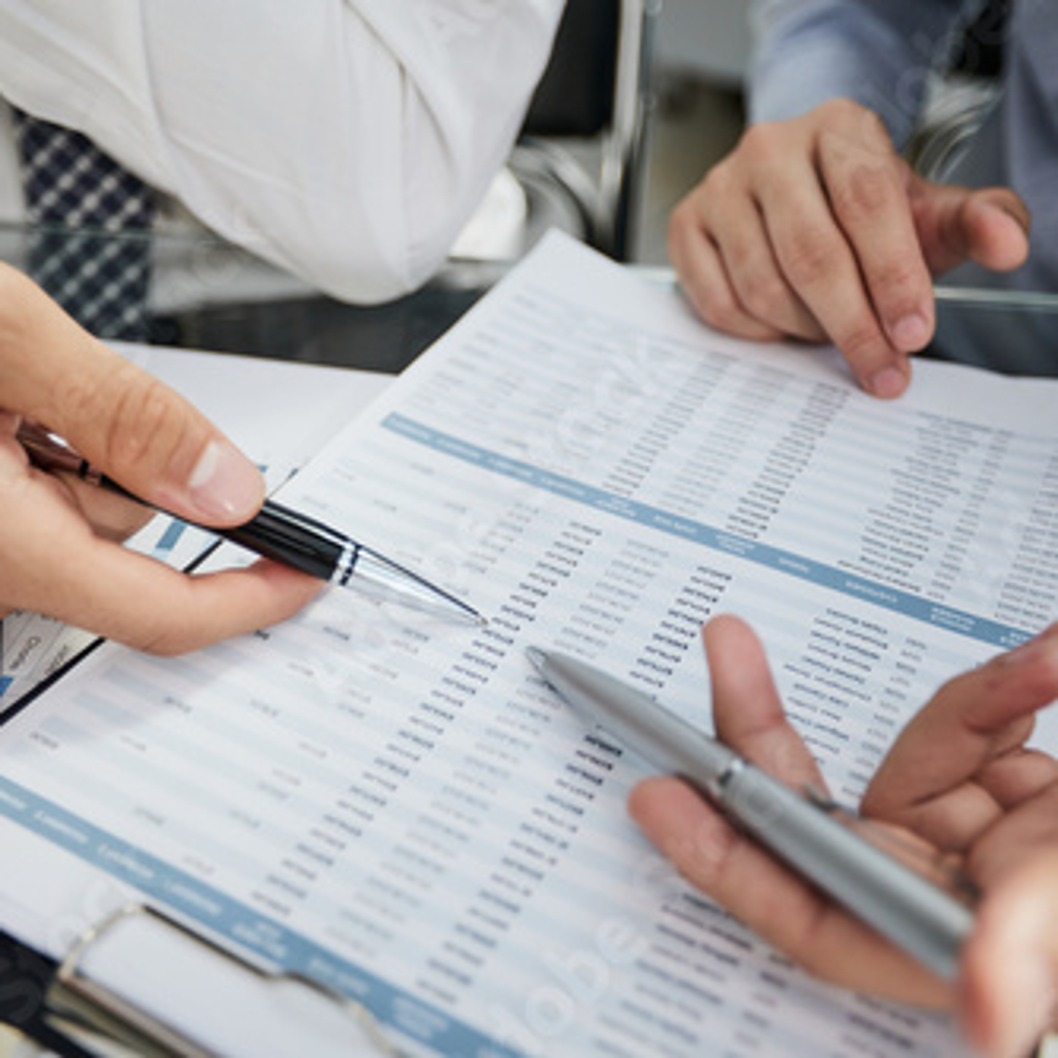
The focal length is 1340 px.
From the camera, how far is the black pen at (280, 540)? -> 33.3 cm.
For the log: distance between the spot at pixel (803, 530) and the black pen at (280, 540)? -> 14.4 cm.
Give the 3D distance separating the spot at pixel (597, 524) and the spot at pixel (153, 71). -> 19.7 cm.
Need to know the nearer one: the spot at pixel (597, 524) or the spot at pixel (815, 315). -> The spot at pixel (597, 524).
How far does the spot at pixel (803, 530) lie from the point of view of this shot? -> 37.4 cm.
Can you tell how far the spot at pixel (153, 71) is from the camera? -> 41.0 cm.
